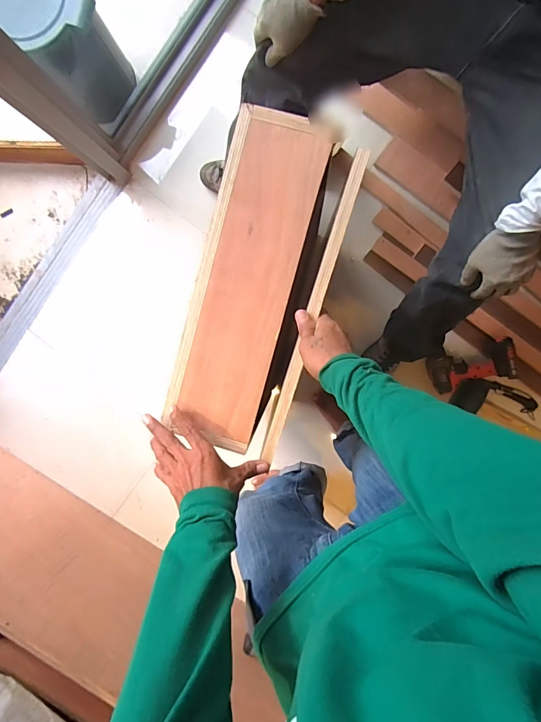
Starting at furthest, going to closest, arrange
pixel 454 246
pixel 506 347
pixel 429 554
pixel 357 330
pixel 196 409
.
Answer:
pixel 357 330 > pixel 506 347 > pixel 454 246 > pixel 196 409 > pixel 429 554

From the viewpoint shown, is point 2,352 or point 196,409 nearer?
point 196,409

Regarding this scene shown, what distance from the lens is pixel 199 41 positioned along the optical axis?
43.55 inches

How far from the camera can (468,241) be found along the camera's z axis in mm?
739

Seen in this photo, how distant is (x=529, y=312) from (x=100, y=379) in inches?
54.05

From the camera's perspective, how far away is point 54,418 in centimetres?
131.6

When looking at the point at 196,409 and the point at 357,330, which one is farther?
the point at 357,330

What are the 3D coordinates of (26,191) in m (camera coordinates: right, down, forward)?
(-0.782, -0.542, 1.250)

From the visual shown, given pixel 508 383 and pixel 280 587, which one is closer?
pixel 280 587

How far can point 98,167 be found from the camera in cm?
109.9

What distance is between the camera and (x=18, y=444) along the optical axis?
4.218 feet

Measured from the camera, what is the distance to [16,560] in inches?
38.46

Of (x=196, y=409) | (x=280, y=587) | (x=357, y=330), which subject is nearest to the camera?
(x=280, y=587)

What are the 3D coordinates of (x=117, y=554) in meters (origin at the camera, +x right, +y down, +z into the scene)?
(-0.445, 0.563, 1.134)

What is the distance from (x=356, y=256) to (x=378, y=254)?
6.5 centimetres

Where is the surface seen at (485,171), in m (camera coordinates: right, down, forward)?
(0.376, -0.331, 0.681)

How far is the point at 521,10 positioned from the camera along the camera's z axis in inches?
21.67

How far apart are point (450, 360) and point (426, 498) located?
2.859 feet

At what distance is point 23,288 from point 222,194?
102.1cm

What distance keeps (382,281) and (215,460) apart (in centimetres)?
83.1

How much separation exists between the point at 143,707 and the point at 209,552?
14.8 centimetres

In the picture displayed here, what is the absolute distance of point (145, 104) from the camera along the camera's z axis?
1.116 m

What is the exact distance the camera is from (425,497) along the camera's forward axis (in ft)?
1.156
